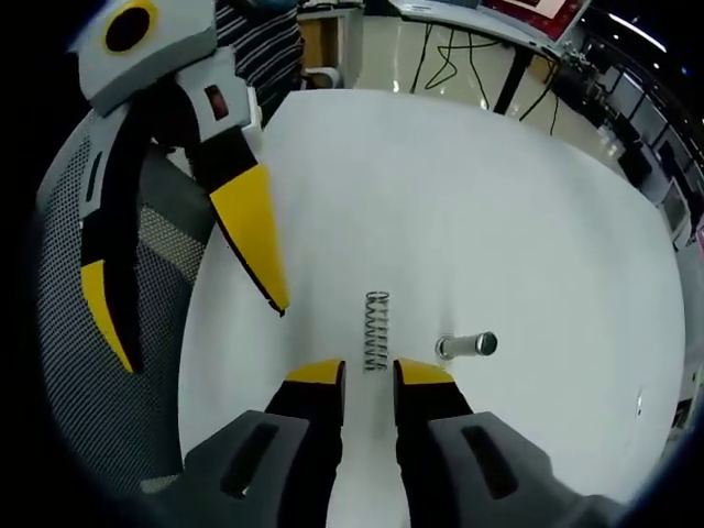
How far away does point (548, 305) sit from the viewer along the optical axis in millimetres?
154

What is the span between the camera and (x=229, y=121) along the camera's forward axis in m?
0.067

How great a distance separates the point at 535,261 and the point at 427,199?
0.385ft

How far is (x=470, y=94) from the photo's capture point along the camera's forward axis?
1619 mm

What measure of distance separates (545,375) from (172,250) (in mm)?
339

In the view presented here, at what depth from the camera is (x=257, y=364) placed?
14.0cm

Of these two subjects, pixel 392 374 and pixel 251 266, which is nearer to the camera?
pixel 251 266

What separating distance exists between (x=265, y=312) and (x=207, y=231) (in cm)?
10.9

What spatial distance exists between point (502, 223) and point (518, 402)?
0.512 ft

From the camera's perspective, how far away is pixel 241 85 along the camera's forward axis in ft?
0.229

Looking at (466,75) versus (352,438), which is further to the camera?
(466,75)

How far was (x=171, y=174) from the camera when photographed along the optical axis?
139 millimetres

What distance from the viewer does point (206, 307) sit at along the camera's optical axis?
15.6cm

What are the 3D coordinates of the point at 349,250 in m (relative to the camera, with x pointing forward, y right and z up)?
(0.174, -0.008, 0.008)

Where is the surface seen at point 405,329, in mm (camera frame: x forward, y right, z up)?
(151, 30, -46)

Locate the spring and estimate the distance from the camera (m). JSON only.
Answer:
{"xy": [376, 331], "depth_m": 0.148}

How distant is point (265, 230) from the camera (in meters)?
0.076

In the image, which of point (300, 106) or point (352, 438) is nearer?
point (352, 438)
